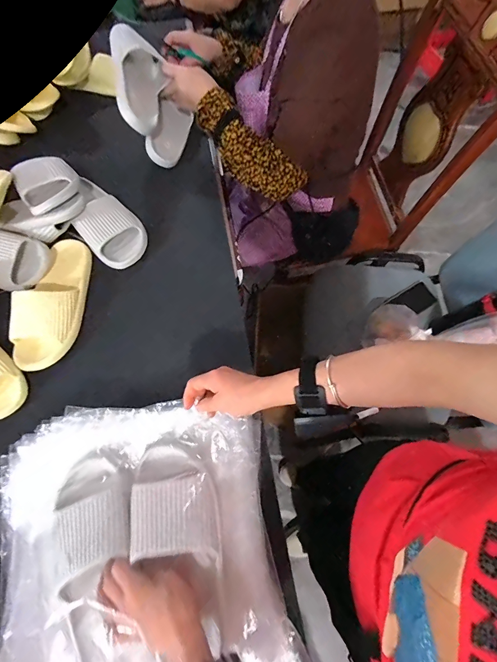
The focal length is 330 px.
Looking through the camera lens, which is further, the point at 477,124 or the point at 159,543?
the point at 477,124

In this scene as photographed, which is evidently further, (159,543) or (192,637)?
(159,543)

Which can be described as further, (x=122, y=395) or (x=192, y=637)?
(x=122, y=395)

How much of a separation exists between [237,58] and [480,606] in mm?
1087

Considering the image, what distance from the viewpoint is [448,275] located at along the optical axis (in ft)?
3.132

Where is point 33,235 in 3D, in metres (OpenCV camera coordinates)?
(-0.410, -0.182, 0.636)

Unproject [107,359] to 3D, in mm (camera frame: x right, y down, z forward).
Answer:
(-265, 55, 629)

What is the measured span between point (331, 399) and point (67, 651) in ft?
1.281

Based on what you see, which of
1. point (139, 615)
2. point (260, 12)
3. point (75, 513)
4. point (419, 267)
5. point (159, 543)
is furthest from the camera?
point (260, 12)

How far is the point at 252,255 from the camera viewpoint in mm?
1041

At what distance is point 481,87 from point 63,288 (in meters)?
1.027

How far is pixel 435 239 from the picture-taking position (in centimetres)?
178.1

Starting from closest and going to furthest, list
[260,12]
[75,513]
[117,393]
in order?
[75,513] → [117,393] → [260,12]

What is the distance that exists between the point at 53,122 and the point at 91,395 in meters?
0.726

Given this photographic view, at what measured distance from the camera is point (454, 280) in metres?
0.941

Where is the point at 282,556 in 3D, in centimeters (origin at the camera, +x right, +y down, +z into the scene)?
(4.6, 30.4, 45.0)

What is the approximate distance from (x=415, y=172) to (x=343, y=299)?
0.426 m

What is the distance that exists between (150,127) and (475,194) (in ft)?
5.595

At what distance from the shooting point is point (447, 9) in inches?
32.35

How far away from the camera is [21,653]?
1.294 feet

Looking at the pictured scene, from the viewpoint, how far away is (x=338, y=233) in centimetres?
103.7

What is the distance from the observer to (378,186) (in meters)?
1.166

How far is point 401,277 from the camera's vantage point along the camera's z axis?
1017 millimetres
